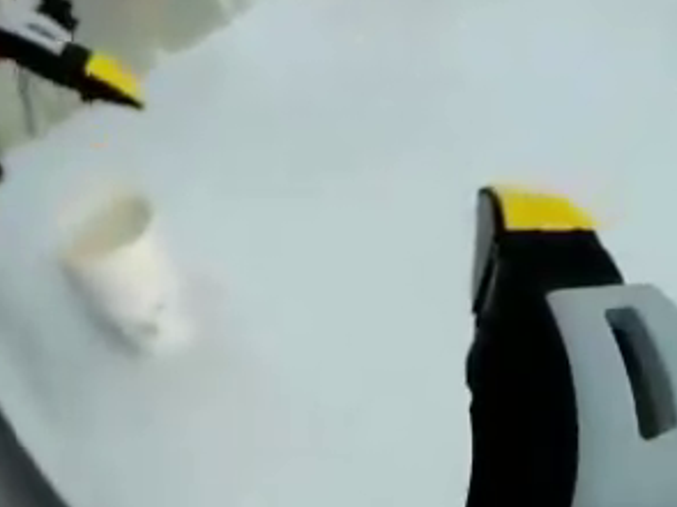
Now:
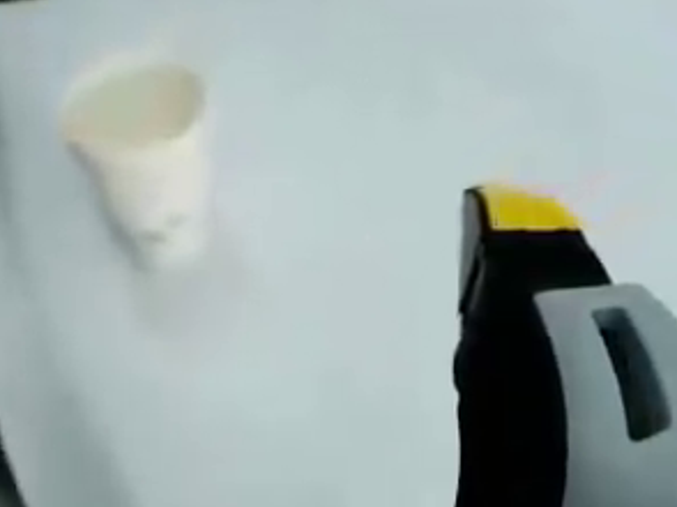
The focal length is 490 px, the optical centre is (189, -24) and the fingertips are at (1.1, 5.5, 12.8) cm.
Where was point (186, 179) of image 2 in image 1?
[153, 270]
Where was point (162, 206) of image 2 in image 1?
[145, 298]
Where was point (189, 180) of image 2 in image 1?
[156, 271]
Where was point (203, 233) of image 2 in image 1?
[186, 321]
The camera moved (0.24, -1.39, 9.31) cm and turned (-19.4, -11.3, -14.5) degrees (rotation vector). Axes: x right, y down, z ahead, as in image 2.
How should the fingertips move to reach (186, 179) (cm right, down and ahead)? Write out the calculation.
Match in image 1: (153, 270)
Lens distortion: too large to triangulate
Depth ≈ 21.0 cm
Right of the camera ≈ -0.2 cm
Down from the camera ≈ 9.3 cm
From the fingertips = (right, down, depth) − fingertips = (-0.2, 9.3, 21.0) − (1.1, 5.5, 12.8) = (-1.3, 3.8, 8.2) cm
Would closing now pinch that exact spot? no
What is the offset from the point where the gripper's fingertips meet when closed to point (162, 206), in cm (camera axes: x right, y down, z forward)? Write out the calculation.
Match in image 1: (145, 298)
Lens distortion: too large to triangulate
Depth ≈ 21.1 cm
Right of the camera ≈ -1.3 cm
Down from the camera ≈ 10.8 cm
From the fingertips = (right, down, depth) − fingertips = (-1.3, 10.8, 21.1) − (1.1, 5.5, 12.8) = (-2.4, 5.3, 8.3) cm
Would closing now pinch that exact spot? no
